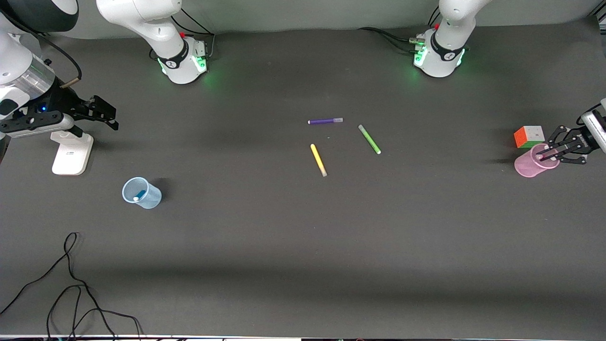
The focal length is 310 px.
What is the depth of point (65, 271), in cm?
102.4
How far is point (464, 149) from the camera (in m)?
1.11
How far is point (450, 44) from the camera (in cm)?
108.5
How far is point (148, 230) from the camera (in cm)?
105.4
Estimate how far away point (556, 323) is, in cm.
90.6
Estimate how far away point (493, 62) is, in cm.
123.6
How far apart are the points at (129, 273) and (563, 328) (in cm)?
133.4
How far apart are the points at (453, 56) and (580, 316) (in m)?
0.92
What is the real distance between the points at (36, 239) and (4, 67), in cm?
81.6
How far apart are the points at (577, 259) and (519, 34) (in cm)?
89.9
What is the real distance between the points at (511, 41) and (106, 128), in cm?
166.9
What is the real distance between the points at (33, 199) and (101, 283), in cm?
43.8
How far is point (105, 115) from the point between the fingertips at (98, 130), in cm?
9.2
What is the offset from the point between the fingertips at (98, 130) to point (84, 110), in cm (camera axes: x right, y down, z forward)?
2.8, -3.2, -8.6
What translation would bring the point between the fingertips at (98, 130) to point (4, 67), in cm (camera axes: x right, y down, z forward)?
0.1, -7.4, -23.4
